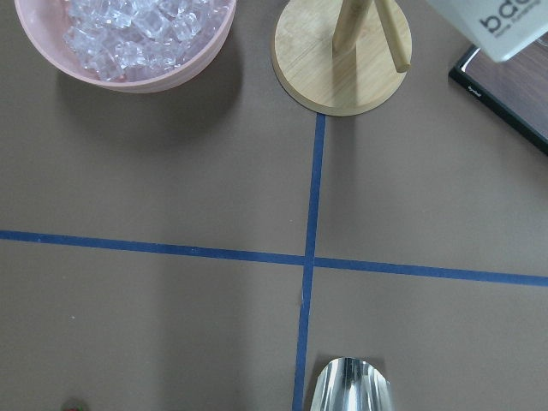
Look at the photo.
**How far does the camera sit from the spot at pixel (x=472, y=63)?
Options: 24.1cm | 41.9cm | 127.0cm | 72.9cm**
41.9cm

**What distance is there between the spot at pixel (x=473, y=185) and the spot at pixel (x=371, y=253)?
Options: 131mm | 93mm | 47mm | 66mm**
131mm

